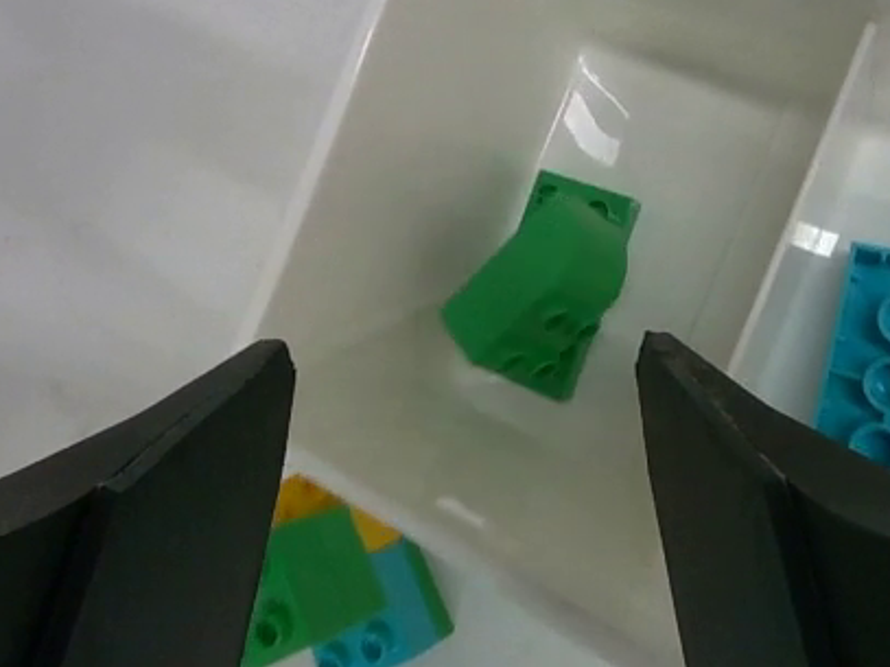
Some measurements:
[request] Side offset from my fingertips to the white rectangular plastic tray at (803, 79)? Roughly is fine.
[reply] right: 9 cm
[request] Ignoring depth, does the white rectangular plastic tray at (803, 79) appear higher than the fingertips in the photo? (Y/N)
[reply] Y
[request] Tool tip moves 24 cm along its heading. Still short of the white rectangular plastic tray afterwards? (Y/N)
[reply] N
